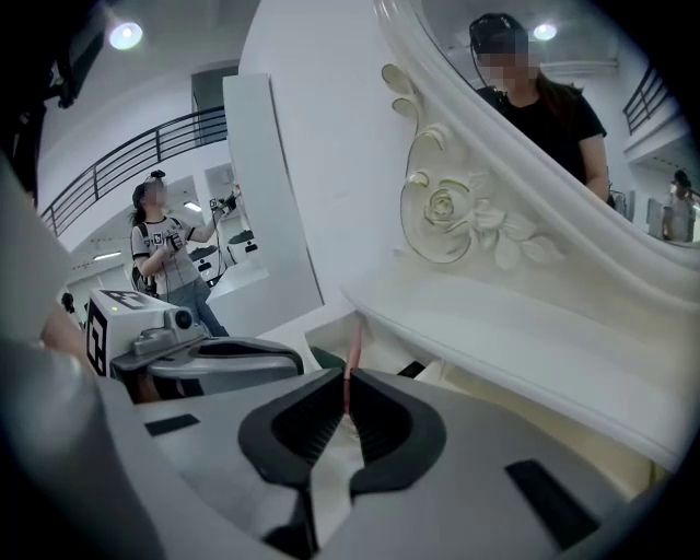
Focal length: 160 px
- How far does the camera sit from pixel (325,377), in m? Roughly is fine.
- 0.09 m
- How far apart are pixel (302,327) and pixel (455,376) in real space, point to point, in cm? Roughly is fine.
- 28 cm
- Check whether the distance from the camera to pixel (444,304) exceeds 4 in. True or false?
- true
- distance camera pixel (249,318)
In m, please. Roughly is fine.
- 0.83 m
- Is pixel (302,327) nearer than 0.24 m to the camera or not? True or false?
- false
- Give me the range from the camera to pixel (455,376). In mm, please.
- 165 mm
